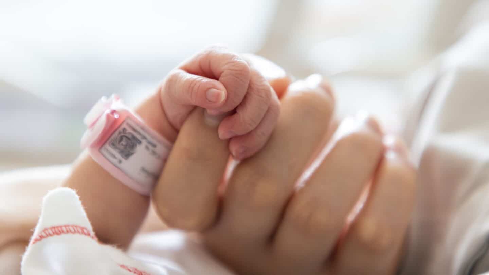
Can you estimate how far the pink wristband at pixel (125,145) is from the printed label on wristband at pixel (135,152)?
=> 0.5 centimetres
depth from camera for the printed label on wristband at pixel (135,152)
=> 26.9 centimetres
Compute the depth of the pink wristband at pixel (125,145) in camera coordinates.
=> 26.8 centimetres
Camera distance of pixel (179,209)?
=> 27.0 centimetres
